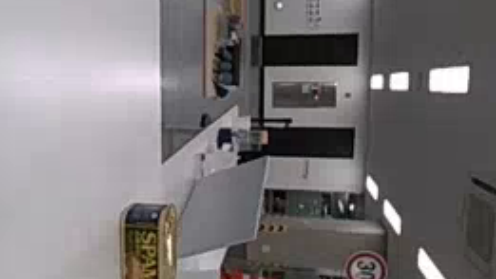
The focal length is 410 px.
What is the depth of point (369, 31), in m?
9.368
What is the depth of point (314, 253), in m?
7.884
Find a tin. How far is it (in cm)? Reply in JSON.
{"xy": [149, 247], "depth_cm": 44.9}
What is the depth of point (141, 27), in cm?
50.5
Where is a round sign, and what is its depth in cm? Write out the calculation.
Location: (365, 272)
Opposite edges: (344, 270), (386, 270)
Apparent size = 386 - 344 = 42 px
Physical size: about 45.2 cm
Depth = focal length * physical size / apparent size = 410 * 45.2 / 42 = 441.2 cm
